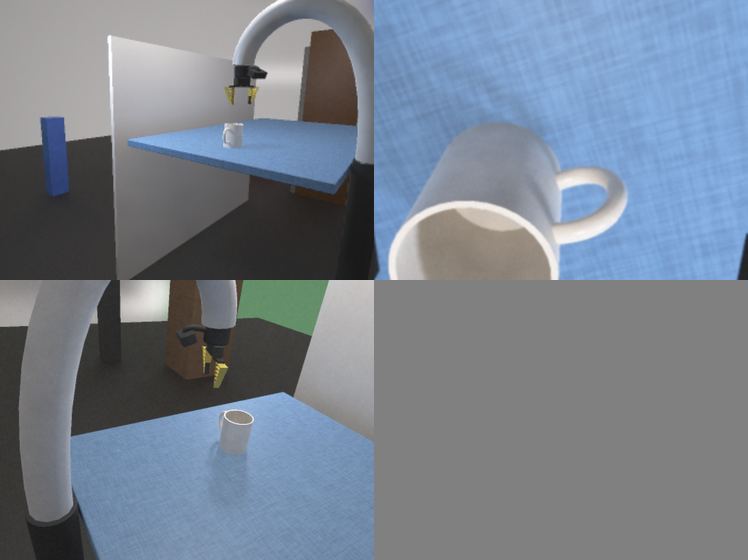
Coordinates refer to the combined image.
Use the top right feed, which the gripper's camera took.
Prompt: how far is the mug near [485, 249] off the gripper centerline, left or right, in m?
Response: left: 0.045

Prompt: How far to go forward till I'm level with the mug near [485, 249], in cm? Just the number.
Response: 15.4

